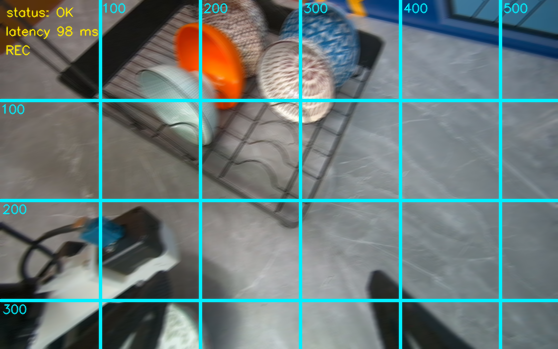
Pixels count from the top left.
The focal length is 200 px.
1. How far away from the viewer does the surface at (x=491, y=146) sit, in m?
Roughly 0.293 m.
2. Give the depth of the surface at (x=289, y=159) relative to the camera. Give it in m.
Roughly 0.302 m.
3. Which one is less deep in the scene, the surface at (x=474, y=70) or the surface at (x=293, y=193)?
The surface at (x=293, y=193).
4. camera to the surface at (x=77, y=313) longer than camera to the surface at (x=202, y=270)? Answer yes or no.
No.
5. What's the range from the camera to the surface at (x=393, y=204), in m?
Roughly 0.271 m.
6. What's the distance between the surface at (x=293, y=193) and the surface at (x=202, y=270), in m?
Roughly 0.153 m.
